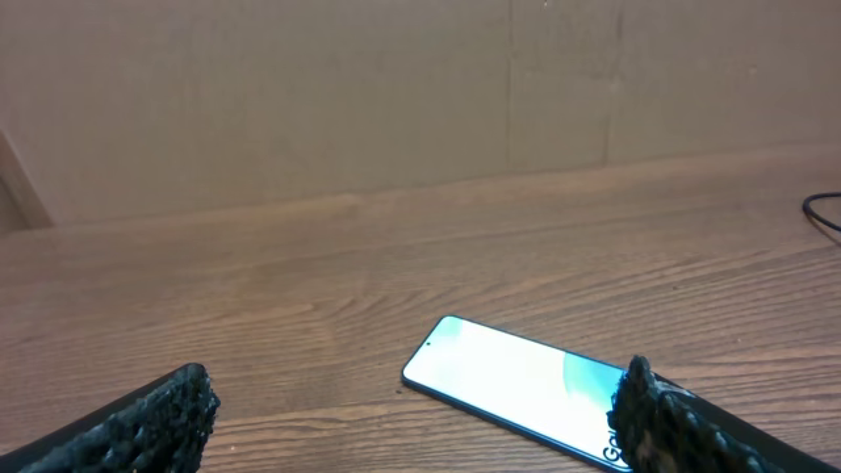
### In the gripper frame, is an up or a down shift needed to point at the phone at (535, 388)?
down

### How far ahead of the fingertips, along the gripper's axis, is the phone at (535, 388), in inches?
5.6in

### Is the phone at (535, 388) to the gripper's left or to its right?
right

